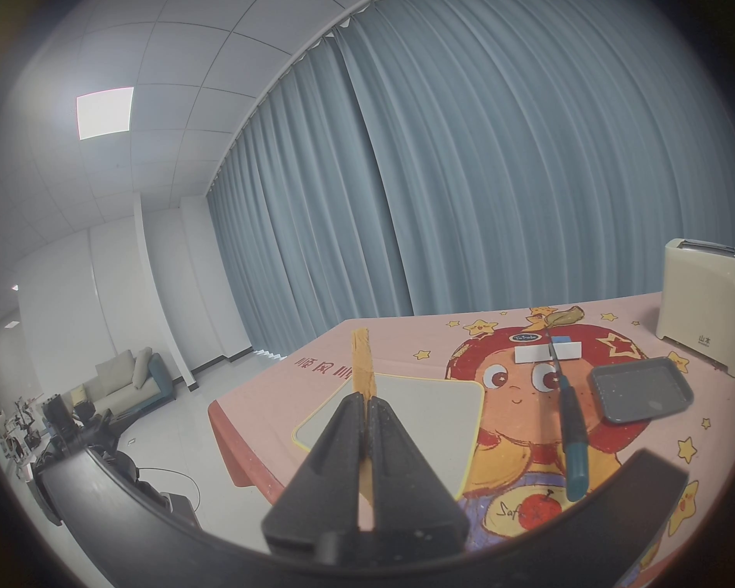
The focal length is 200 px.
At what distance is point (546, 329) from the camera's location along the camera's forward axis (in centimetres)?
33.3

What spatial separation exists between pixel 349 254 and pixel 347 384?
1095mm

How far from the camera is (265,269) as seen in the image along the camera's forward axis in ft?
6.763

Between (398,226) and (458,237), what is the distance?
0.328 meters

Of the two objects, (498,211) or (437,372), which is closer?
(437,372)

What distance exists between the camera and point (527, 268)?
0.791 metres

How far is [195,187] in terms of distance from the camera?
2.383m

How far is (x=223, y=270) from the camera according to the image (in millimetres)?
2907

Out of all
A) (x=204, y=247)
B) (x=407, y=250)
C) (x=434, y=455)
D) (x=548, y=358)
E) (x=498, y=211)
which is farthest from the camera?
(x=204, y=247)

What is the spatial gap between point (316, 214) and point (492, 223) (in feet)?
3.865

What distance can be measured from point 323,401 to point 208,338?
3660 mm

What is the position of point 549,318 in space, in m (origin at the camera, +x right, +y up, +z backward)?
(0.416, -0.057, -0.361)

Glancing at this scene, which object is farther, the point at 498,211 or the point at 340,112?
the point at 340,112

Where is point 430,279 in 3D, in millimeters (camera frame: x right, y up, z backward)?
(354, 79, -1102)

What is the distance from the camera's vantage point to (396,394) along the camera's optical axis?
311mm

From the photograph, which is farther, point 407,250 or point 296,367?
point 407,250

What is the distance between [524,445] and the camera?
0.152 m

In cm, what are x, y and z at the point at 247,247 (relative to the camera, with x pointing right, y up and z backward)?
(-146.3, 56.5, -219.6)

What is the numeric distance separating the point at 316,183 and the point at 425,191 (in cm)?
81.8

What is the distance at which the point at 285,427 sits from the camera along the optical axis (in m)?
0.289

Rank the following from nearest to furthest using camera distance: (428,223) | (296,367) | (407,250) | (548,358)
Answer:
(548,358) → (296,367) → (428,223) → (407,250)

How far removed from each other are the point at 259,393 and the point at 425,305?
948mm

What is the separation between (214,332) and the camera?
2883mm
